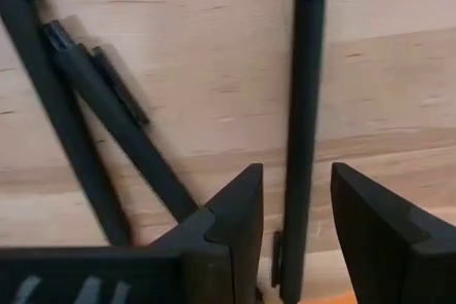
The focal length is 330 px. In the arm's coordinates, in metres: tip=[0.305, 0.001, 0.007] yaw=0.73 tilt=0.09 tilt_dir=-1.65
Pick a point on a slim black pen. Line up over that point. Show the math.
Slim black pen: pixel (301, 88)
Where the gripper would land: (301, 155)
Error right in the picture ≈ -0.001 m
Error up in the picture ≈ 0.025 m
Picture right, in the arm's axes = (cos(yaw), sin(yaw)) = (cos(0.73), sin(0.73)) = (0.745, 0.667)
Picture up, in the arm's axes = (-sin(yaw), cos(yaw)) = (-0.667, 0.745)
Move = error right × picture right + error up × picture up = -0.001 × (0.745, 0.667) + 0.025 × (-0.667, 0.745) = (-0.017, 0.018) m
Goal = tip + move = (0.305, 0.001) + (-0.017, 0.018) = (0.288, 0.019) m
Length of the move = √((-0.017)² + 0.018²) = 0.025 m
Lined up before the move (within 0.02 m)? 0.025 ≥ 0.02, so no
